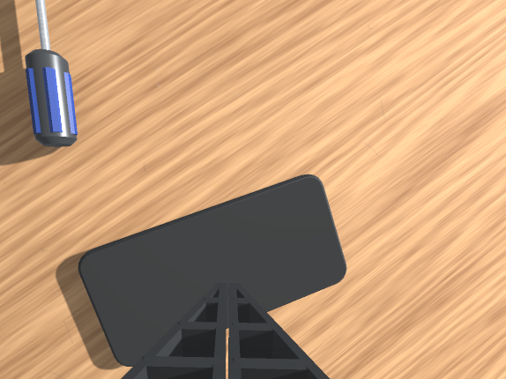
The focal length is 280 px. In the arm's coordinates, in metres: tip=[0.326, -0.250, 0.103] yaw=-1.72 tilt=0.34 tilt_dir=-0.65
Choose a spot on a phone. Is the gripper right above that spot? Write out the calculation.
Phone: at (209, 249)
Spot straight below the gripper: (211, 253)
Error right in the picture ≈ -0.001 m
Error up in the picture ≈ 0.003 m
Picture right, in the arm's axes = (cos(yaw), sin(yaw)) = (cos(-1.72), sin(-1.72)) = (-0.149, -0.989)
Picture up, in the arm's axes = (-sin(yaw), cos(yaw)) = (0.989, -0.149)
Move = error right × picture right + error up × picture up = -0.001 × (-0.149, -0.989) + 0.003 × (0.989, -0.149) = (0.003, 0.001) m
Target = tip + move = (0.326, -0.250) + (0.003, 0.001) = (0.329, -0.249) m
Length of the move = √(0.003² + 0.001²) = 0.003 m
Lined up (within 0.02 m)? 0.003 < 0.02, so yes
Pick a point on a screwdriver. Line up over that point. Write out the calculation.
Screwdriver: at (49, 90)
Spot straight below the gripper: (211, 253)
Error right in the picture ≈ -0.082 m
Error up in the picture ≈ 0.086 m
Picture right, in the arm's axes = (cos(yaw), sin(yaw)) = (cos(-1.72), sin(-1.72)) = (-0.149, -0.989)
Picture up, in the arm's axes = (-sin(yaw), cos(yaw)) = (0.989, -0.149)
Move = error right × picture right + error up × picture up = -0.082 × (-0.149, -0.989) + 0.086 × (0.989, -0.149) = (0.097, 0.068) m
Target = tip + move = (0.326, -0.250) + (0.097, 0.068) = (0.423, -0.182) m
Length of the move = √(0.097² + 0.068²) = 0.118 m
Already lined up (within 0.02 m)? 0.118 ≥ 0.02, so no
